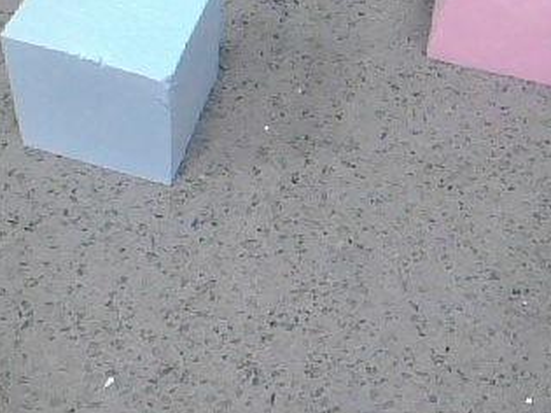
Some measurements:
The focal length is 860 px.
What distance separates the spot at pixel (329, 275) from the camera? About 31.6 cm from the camera.
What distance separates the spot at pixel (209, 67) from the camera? About 34.0 cm from the camera.
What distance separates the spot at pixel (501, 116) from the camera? About 36.8 cm from the camera.
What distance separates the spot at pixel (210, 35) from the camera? About 32.7 cm from the camera.
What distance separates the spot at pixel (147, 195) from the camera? About 32.9 cm from the camera.
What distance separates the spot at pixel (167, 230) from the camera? About 32.0 cm from the camera.
